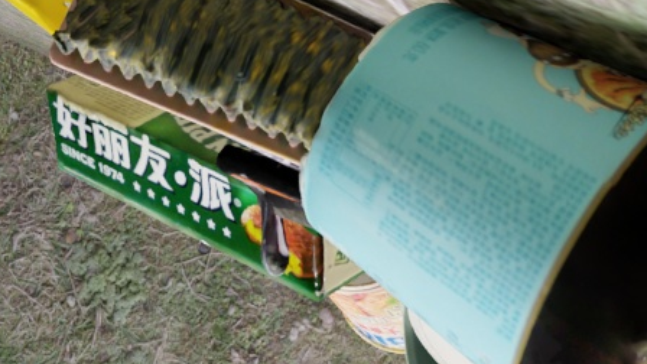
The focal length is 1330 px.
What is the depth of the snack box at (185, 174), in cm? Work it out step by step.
Endpoints: (48, 109), (359, 270)
Real size ≈ 21.2 cm
Apparent size = √((359 − 48)² + (270 − 109)²) = 350 px
Distance = focal length × real size ÷ apparent size = 1330 × 21.2 ÷ 350 = 80.6 cm
